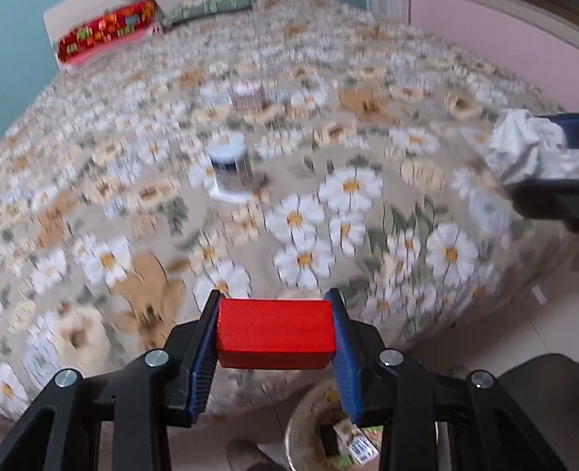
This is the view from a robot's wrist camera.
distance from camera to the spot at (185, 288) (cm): 33
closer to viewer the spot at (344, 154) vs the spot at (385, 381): spot at (385, 381)
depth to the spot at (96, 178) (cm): 50
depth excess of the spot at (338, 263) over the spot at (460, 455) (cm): 28
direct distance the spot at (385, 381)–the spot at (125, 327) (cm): 33
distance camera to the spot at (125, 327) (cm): 31
